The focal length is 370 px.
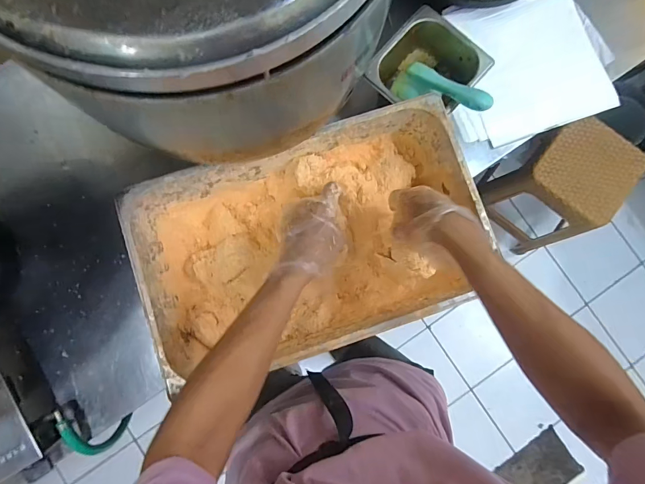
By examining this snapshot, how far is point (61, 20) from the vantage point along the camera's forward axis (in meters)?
0.287

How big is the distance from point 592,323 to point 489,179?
0.785 metres

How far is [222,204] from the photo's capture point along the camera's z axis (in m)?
0.674

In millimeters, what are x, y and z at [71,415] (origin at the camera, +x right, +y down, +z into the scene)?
(-454, 313, 662)

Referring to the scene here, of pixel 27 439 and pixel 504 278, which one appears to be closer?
pixel 504 278

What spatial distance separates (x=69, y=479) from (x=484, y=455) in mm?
1756

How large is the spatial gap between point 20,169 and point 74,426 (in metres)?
0.480

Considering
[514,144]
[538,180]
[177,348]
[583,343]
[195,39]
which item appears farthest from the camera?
[538,180]

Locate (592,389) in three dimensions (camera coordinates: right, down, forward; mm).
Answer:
(249, 136, 338)

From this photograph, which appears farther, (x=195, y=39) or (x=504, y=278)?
(x=504, y=278)

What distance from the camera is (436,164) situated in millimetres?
633

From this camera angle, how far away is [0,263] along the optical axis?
651mm

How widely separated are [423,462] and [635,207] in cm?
186.4

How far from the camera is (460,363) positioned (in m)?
1.562

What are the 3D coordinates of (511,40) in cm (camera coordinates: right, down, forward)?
(41.1, -43.8, 79.5)

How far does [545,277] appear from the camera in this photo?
5.487 feet

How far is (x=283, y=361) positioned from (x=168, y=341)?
0.176 meters

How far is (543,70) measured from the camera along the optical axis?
782 mm

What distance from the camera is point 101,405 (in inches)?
26.14

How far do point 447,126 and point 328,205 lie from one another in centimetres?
23.0

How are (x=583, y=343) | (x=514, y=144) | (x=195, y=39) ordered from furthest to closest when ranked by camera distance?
(x=514, y=144)
(x=583, y=343)
(x=195, y=39)

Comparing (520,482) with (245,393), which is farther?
(520,482)

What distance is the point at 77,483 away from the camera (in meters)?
1.580
